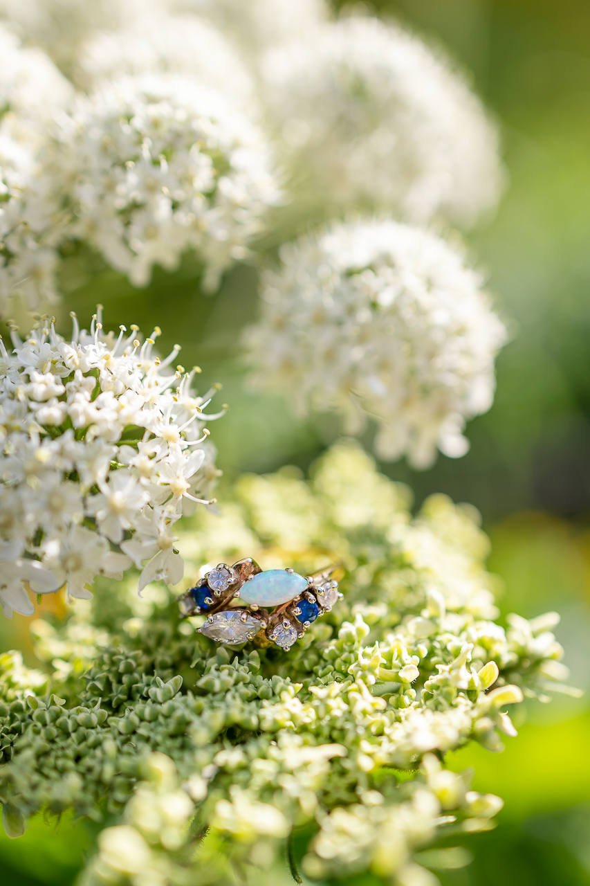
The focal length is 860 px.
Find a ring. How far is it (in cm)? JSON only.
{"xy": [256, 603], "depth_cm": 10.7}
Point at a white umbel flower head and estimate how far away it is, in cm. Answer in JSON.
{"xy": [381, 336], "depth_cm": 13.9}
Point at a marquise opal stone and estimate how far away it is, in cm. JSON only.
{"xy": [272, 588], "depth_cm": 10.7}
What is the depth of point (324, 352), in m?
0.142
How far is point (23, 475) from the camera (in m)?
0.096
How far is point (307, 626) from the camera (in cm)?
11.0
